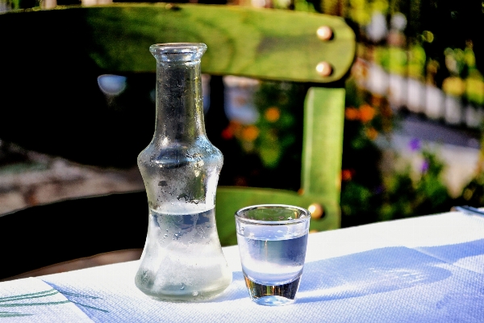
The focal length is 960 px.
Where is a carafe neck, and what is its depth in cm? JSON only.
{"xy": [178, 94], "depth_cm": 61.5}
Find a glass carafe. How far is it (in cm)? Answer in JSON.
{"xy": [181, 186], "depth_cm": 61.2}
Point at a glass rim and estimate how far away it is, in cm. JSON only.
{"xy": [276, 222], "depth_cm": 58.5}
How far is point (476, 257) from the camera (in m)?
0.68
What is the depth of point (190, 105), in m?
0.62
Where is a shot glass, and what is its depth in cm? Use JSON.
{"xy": [273, 250], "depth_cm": 59.0}
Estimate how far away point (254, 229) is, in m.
0.59
